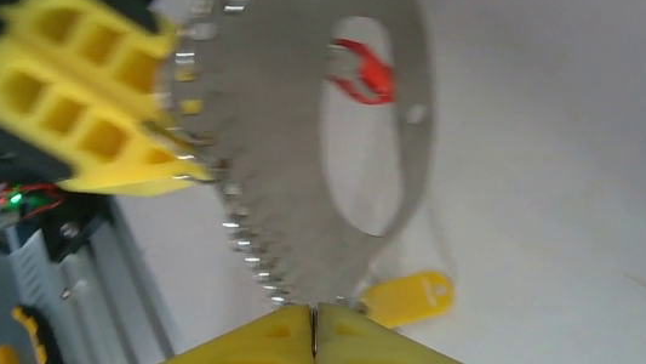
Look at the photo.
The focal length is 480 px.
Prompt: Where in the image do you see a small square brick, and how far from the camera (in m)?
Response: no small square brick visible

